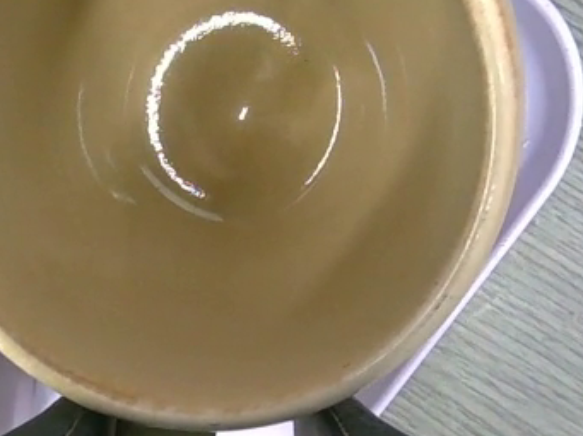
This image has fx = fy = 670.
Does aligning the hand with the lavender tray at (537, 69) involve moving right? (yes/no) Yes
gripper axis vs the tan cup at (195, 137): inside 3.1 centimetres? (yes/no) No
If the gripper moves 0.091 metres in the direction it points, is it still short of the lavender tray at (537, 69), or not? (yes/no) No
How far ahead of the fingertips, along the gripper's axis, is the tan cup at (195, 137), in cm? 1.9
